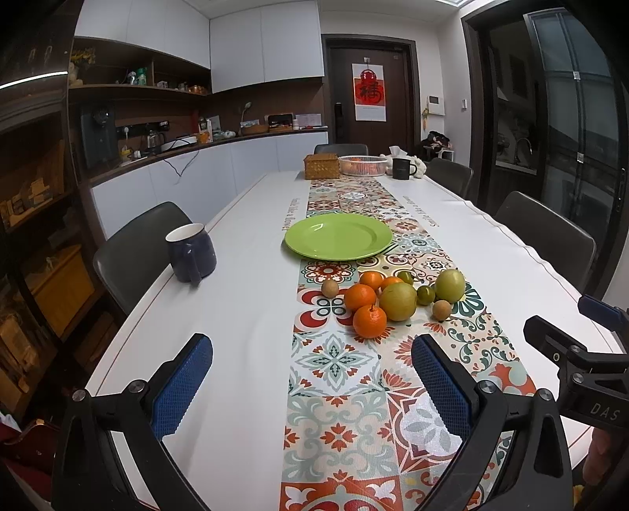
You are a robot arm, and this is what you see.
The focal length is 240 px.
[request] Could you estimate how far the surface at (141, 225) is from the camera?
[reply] 48.9cm.
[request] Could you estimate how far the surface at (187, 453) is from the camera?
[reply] 15.8cm.
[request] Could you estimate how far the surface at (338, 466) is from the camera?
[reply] 15.4cm.
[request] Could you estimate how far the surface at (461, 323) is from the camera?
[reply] 27.9cm.
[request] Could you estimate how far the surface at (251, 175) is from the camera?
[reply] 208.1cm.
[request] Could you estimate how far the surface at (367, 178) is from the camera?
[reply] 103.2cm.
